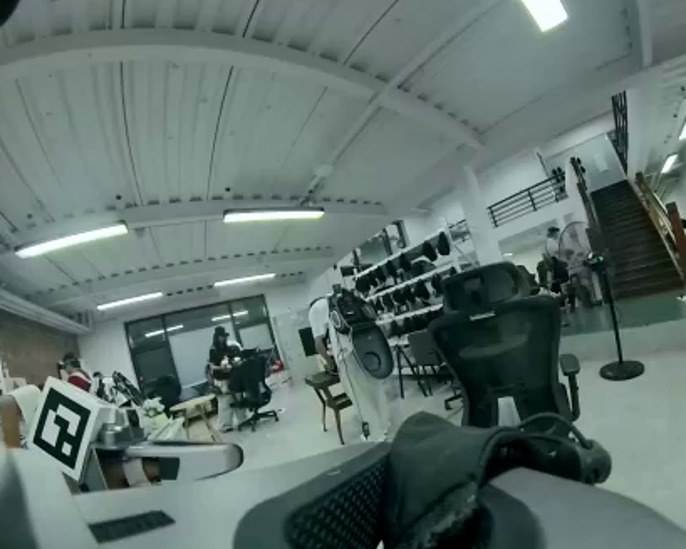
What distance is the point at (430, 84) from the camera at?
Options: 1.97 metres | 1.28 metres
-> 1.97 metres
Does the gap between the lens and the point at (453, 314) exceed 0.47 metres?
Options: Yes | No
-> Yes
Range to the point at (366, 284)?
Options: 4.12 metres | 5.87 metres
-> 4.12 metres
